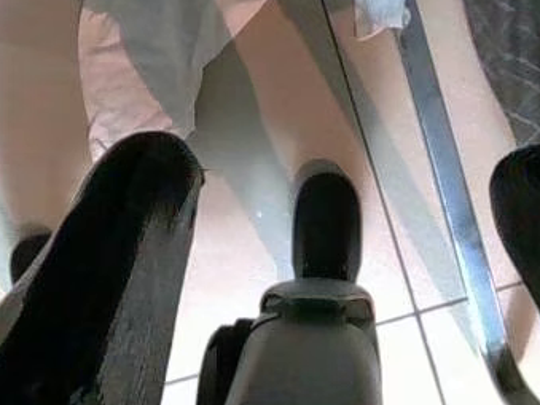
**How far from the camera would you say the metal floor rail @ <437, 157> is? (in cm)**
62.9

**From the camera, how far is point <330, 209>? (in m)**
0.634

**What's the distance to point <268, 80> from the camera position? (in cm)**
63.3

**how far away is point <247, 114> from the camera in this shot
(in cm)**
64.1

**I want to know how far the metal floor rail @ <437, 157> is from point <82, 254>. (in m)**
0.591

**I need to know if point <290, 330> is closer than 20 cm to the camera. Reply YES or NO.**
NO

